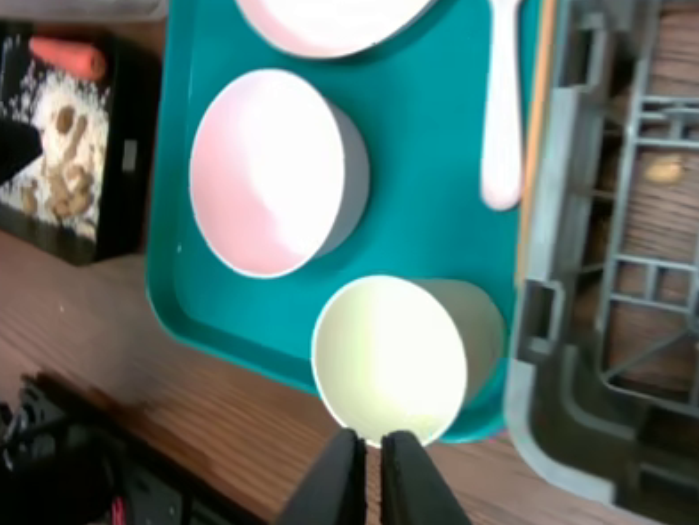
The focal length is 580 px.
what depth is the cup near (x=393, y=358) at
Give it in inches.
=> Around 10.3 in.
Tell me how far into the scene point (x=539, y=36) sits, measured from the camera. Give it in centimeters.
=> Around 28.3 cm.
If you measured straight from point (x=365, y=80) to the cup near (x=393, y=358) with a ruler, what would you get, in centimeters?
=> Around 17.6 cm.
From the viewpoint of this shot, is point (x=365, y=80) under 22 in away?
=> Yes.
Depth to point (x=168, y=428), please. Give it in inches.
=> Around 18.8 in.
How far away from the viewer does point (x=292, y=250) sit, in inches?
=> Around 14.7 in.
